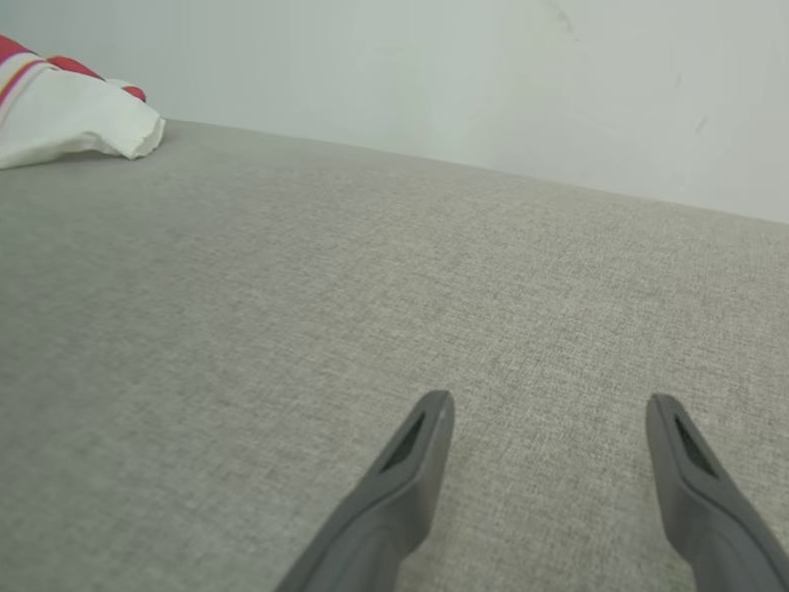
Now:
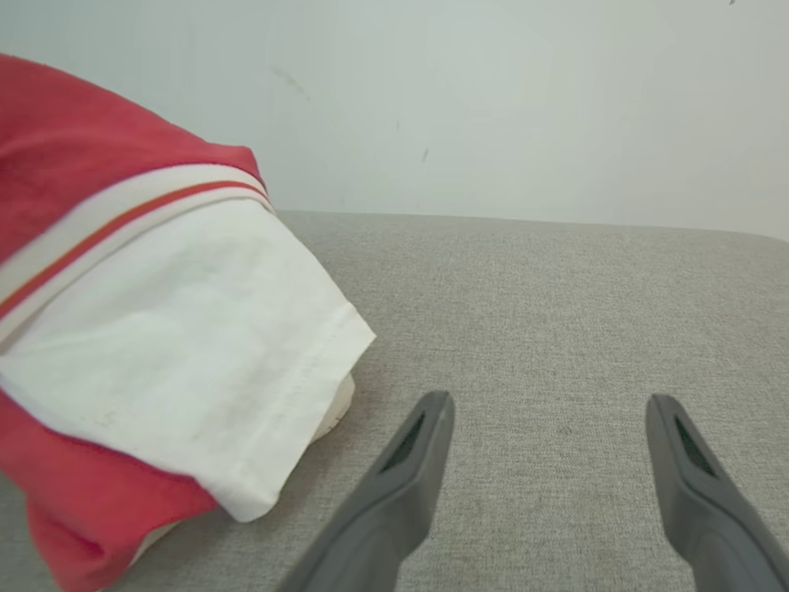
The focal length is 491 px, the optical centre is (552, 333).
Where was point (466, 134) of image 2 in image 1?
[761, 98]
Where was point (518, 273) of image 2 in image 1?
out of view
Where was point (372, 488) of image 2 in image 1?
on the gripper
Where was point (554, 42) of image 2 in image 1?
out of view
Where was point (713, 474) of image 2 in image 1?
on the gripper
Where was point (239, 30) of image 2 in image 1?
out of view
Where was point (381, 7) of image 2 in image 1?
out of view
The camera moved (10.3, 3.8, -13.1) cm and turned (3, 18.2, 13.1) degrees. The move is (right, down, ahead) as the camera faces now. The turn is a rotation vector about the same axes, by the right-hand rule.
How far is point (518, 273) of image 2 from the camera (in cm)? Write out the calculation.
Match in image 1: out of view, so can't triangulate
Depth by eye ≈ 32.5 cm
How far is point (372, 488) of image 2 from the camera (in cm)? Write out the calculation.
Match in image 1: it moves with the camera, so can't triangulate
Depth by eye ≈ 7.7 cm
